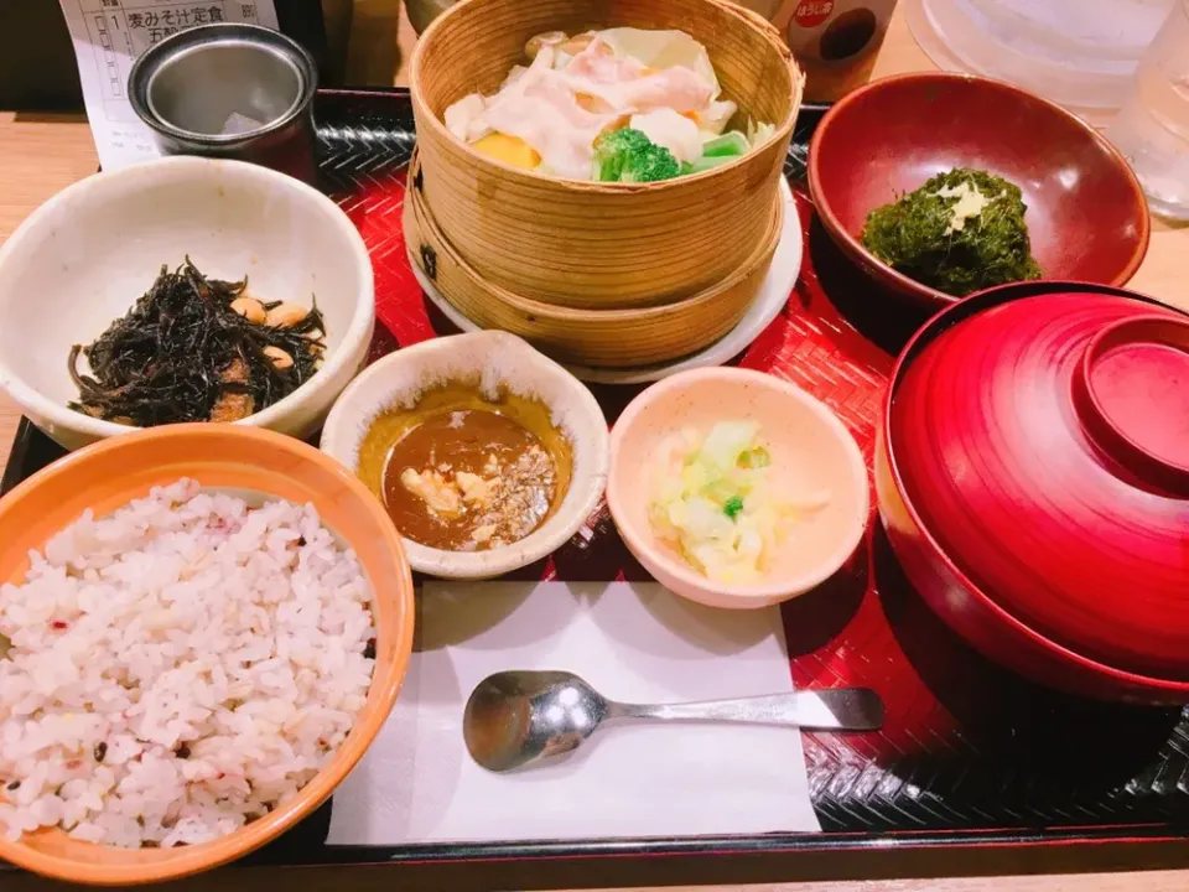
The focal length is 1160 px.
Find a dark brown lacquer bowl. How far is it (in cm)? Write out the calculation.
Position in the image: (982, 139)
Edges: (814, 136), (1146, 211)
Span in the image = √((1146 - 814)² + (211 - 136)²) = 340 px
Actual span ≈ 14.1 cm
Depth = focal length × actual span / span in the image = 1160 × 14.1 / 340 = 48.1 cm
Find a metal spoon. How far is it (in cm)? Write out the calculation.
Position in the image: (581, 709)
Edges: (462, 720), (882, 705)
Span in the image = √((882 - 462)² + (720 - 705)²) = 420 px
Actual span ≈ 12.5 cm
Depth = focal length × actual span / span in the image = 1160 × 12.5 / 420 = 34.5 cm
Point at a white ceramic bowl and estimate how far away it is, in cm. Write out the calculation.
Position in the image: (493, 371)
Edges: (367, 368), (597, 499)
Span in the image = √((597 - 367)² + (499 - 368)²) = 265 px
Actual span ≈ 8.7 cm
Depth = focal length × actual span / span in the image = 1160 × 8.7 / 265 = 38.1 cm
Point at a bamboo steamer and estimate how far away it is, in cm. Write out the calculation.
Position in the image: (588, 323)
Edges: (414, 260), (737, 320)
Span in the image = √((737 - 414)² + (320 - 260)²) = 329 px
Actual span ≈ 11.4 cm
Depth = focal length × actual span / span in the image = 1160 × 11.4 / 329 = 40.2 cm
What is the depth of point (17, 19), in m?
0.459
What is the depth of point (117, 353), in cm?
40.3
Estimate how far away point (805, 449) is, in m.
0.395
